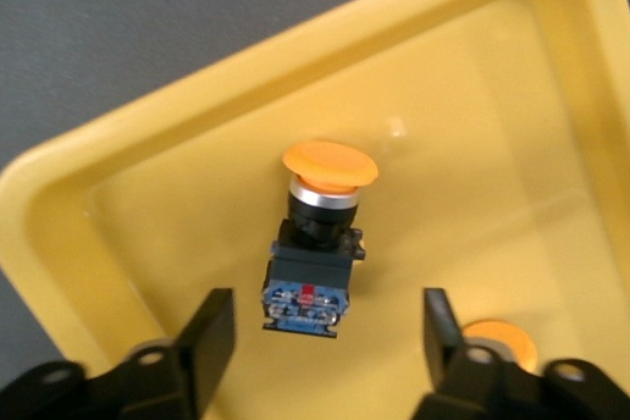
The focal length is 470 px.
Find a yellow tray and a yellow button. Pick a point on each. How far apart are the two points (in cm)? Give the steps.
Yellow tray: at (487, 75), depth ~ 21.0 cm
Yellow button: at (330, 166), depth ~ 18.0 cm
Gap across the image ~ 7.9 cm
Depth gap = 21.0 - 18.0 = 3.0 cm
Distance = sqrt(gap across the image**2 + depth gap**2) = sqrt(7.9**2 + 3.0**2) = 8.5 cm
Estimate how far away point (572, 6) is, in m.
0.187
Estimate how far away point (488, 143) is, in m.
0.217
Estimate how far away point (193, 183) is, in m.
0.211
